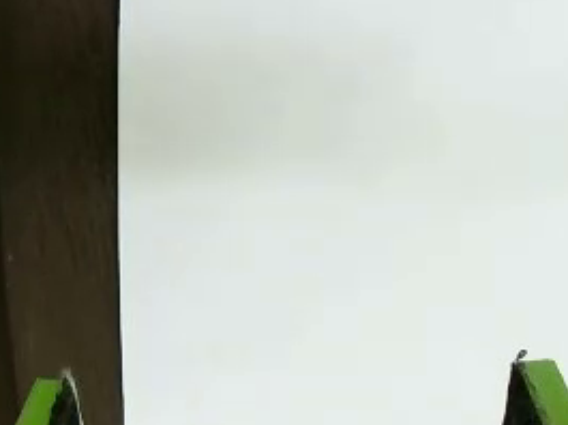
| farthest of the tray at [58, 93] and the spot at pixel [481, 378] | the spot at pixel [481, 378] |
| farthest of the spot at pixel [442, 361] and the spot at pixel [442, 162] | the spot at pixel [442, 361] |
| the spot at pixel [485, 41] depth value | 234 millimetres |
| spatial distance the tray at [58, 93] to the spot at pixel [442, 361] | 174 millimetres |
